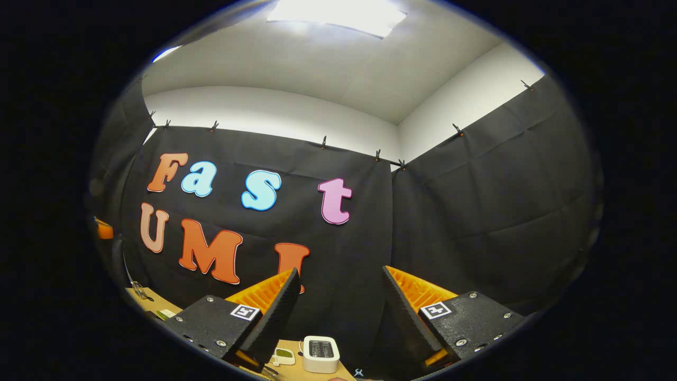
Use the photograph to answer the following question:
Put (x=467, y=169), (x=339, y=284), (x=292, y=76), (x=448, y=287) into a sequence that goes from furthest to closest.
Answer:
(x=292, y=76)
(x=339, y=284)
(x=467, y=169)
(x=448, y=287)

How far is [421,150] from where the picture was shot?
1769 millimetres

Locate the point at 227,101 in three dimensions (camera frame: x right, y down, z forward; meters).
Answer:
(-1.469, -1.390, 1.538)

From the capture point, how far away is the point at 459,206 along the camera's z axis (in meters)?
0.667

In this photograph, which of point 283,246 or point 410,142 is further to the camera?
point 410,142

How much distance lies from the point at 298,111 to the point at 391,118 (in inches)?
56.81

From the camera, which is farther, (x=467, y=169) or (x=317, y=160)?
(x=317, y=160)

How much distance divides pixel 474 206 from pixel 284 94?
2.485 meters

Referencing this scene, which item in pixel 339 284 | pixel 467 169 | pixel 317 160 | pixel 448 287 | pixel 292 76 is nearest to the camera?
pixel 448 287

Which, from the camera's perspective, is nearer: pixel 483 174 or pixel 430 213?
pixel 483 174

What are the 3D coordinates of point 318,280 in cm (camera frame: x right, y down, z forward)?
(-10.9, 50.1, 76.4)

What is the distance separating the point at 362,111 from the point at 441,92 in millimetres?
1272

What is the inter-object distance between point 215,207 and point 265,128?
4.440ft

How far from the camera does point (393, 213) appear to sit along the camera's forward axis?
1.086 metres

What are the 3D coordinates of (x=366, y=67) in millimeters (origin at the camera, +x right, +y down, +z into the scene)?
(328, -1753, 1501)

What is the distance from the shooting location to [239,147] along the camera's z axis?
2.940 ft

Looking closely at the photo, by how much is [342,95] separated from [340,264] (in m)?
2.341

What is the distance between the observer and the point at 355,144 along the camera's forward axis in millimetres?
2081

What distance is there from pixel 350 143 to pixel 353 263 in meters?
1.674

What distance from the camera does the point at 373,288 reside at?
802 millimetres

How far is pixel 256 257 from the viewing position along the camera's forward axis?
70.3 centimetres

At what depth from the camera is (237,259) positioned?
2.181 ft

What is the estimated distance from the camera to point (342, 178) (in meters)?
1.010
